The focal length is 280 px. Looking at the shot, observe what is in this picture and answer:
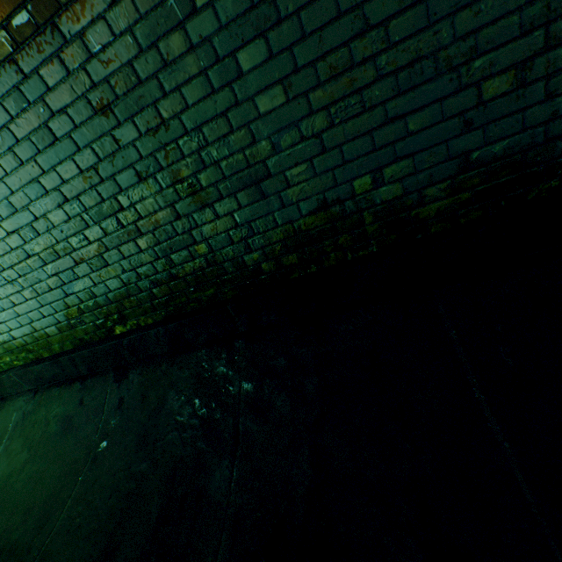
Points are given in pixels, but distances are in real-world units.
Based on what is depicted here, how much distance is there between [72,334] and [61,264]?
0.75m

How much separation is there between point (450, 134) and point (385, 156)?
0.98ft

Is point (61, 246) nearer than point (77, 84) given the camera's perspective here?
No

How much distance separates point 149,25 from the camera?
1.25 meters

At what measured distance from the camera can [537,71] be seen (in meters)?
1.18

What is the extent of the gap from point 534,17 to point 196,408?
2555mm

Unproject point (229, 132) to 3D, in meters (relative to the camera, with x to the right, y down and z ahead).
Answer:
(-0.27, -0.77, 1.45)

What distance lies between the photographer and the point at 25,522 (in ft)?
6.13

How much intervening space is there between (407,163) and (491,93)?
0.41 metres

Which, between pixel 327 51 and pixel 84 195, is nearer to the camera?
pixel 327 51

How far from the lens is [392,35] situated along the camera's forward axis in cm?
118

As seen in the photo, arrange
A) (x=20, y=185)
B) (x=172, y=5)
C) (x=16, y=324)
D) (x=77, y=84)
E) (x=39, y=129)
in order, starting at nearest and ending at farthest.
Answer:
1. (x=172, y=5)
2. (x=77, y=84)
3. (x=39, y=129)
4. (x=20, y=185)
5. (x=16, y=324)

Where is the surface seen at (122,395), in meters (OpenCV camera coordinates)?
(-1.24, 0.90, 2.20)

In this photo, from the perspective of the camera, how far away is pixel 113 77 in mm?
1380

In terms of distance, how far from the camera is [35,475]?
2145mm

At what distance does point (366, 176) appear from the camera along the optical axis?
4.87ft

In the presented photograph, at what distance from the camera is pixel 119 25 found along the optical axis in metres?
1.26

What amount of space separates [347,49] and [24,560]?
10.6ft

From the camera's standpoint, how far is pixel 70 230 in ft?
6.21

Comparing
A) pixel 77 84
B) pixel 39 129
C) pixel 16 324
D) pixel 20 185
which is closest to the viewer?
pixel 77 84

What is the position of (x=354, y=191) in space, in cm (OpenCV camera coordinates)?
(40, -49, 153)

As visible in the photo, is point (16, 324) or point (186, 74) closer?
point (186, 74)

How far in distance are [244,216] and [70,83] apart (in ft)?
3.52
